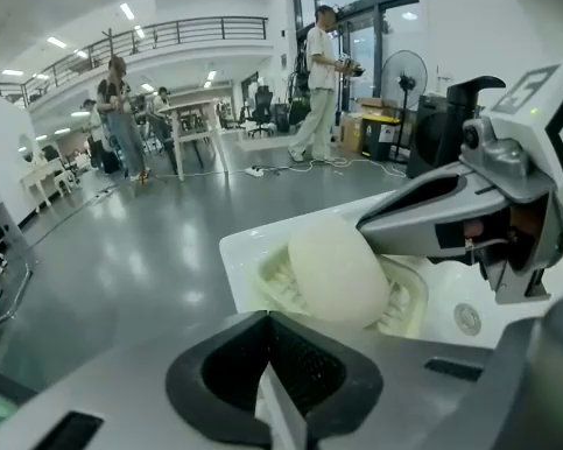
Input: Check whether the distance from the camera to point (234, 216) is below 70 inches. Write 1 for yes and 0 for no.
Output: 1
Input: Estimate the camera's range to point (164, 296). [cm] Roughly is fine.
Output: Depth: 63 centimetres.
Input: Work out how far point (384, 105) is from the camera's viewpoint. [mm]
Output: About 2128 millimetres.
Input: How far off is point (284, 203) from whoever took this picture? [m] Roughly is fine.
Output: Close to 1.25 metres.
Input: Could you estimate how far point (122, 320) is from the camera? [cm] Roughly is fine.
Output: I'd estimate 51 centimetres.
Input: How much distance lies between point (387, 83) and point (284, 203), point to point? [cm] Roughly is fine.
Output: About 297 centimetres.
